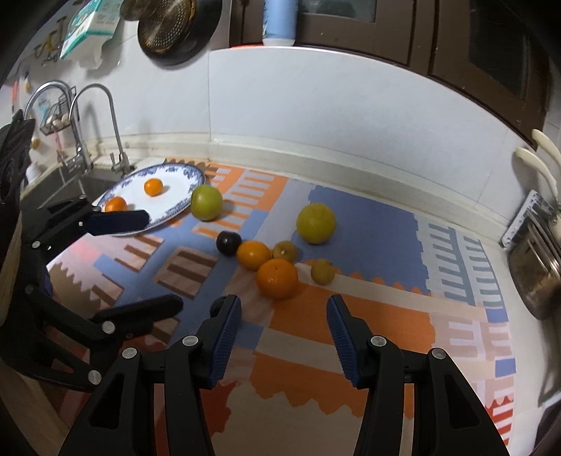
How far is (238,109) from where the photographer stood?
35.4 cm

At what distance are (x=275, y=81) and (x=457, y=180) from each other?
385 mm

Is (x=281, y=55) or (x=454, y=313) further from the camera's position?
(x=281, y=55)

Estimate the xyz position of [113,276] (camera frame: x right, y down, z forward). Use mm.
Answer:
(-211, 44, 205)

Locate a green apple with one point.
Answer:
[206,202]

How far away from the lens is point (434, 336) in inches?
7.16

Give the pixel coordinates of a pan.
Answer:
(172, 27)

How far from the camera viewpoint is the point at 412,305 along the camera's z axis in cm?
21.3

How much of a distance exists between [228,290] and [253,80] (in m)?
0.35

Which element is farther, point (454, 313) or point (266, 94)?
point (266, 94)

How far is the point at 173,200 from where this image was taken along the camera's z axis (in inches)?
12.34

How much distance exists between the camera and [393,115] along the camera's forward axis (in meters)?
0.28

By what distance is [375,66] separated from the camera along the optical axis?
0.767ft

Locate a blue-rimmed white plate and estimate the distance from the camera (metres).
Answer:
(182, 175), 0.367 metres

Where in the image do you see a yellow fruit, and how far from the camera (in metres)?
(315, 223), 0.246 metres

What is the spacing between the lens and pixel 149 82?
0.33 metres

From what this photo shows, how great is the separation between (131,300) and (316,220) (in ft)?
0.76

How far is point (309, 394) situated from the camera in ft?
0.48

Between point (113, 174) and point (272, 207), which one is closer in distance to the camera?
point (272, 207)

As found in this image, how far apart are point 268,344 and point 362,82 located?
1.255 feet

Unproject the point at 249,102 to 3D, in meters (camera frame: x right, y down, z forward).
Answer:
(-0.064, -0.258, 0.339)
